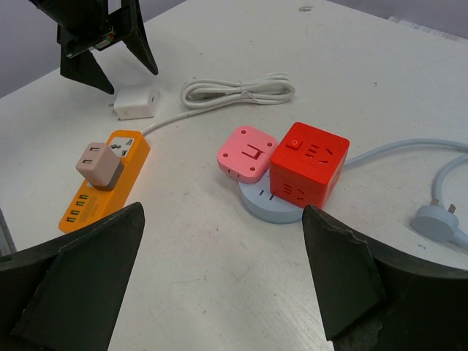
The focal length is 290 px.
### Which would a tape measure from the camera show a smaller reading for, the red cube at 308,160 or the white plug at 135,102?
The red cube.

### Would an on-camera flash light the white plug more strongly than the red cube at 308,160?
No.

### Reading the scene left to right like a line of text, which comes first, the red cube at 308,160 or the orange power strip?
The orange power strip.

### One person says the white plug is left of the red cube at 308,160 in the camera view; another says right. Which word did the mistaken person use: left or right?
Right.

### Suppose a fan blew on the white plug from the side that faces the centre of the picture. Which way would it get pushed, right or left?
Left.

